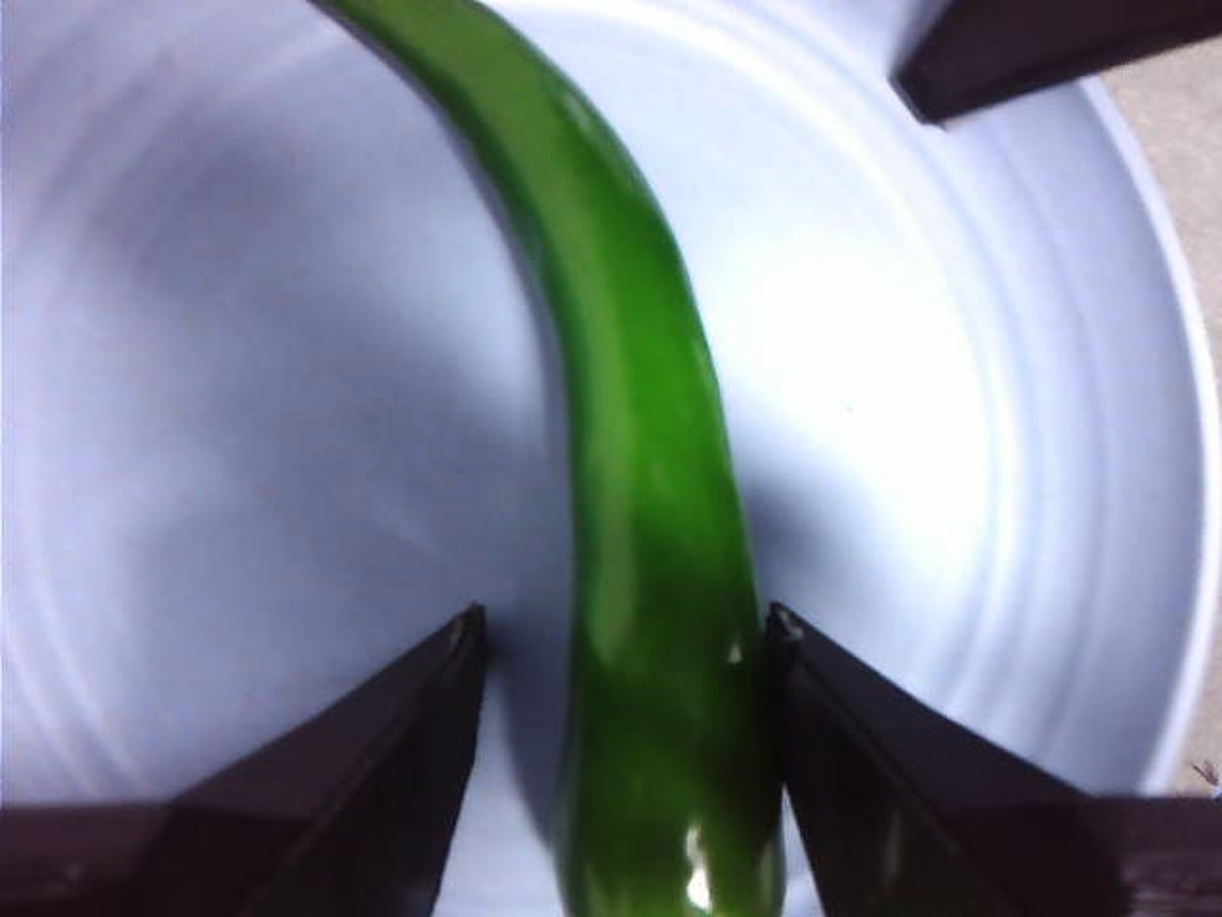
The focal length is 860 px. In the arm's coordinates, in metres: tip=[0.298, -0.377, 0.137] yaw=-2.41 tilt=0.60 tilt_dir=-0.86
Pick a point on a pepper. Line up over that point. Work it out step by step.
Pepper: at (650, 537)
Spot straight below the gripper: (624, 634)
Error right in the image ~ 0.003 m
Error up in the image ~ 0.012 m
Image right, in the arm's axes = (cos(yaw), sin(yaw)) = (cos(-2.41), sin(-2.41)) = (-0.744, -0.668)
Image up, in the arm's axes = (-sin(yaw), cos(yaw)) = (0.668, -0.744)
Move = error right * image right + error up * image up = 0.003 * (-0.744, -0.668) + 0.012 * (0.668, -0.744) = (0.006, -0.011) m
Goal = tip + move = (0.298, -0.377) + (0.006, -0.011) = (0.304, -0.388) m
Length of the move = sqrt(0.006**2 + (-0.011)**2) = 0.013 m
Lined up before the move (within 0.02 m)? 0.013 < 0.02, so yes
